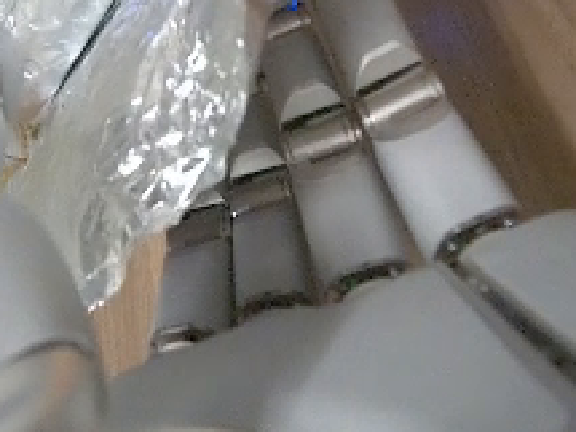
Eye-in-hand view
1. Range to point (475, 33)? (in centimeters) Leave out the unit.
22.5
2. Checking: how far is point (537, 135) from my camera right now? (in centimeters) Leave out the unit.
20.7
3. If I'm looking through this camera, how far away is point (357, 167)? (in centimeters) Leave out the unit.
10.2
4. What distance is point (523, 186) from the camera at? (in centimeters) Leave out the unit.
21.0
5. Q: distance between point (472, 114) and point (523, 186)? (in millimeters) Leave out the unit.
30
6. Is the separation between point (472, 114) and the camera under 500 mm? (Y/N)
Y
